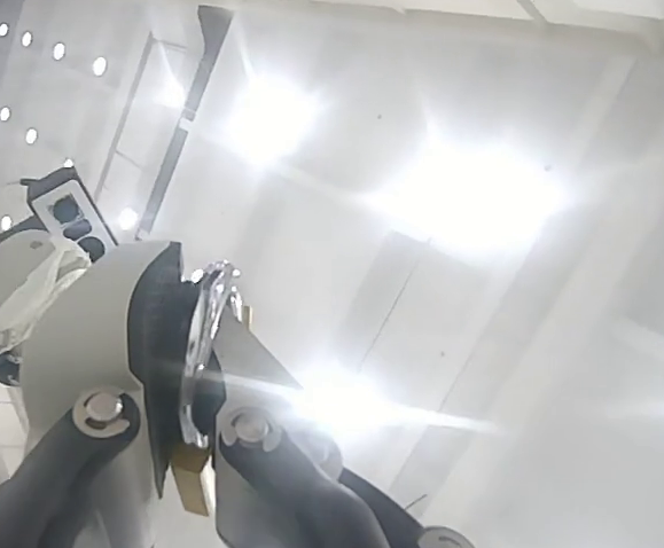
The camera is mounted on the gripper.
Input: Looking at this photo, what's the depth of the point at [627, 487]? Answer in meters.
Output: 3.72 metres
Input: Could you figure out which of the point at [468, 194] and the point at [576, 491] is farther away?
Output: The point at [468, 194]
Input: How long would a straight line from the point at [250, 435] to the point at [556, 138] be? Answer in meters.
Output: 4.61 metres
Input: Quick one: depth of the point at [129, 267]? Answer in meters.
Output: 0.11 metres
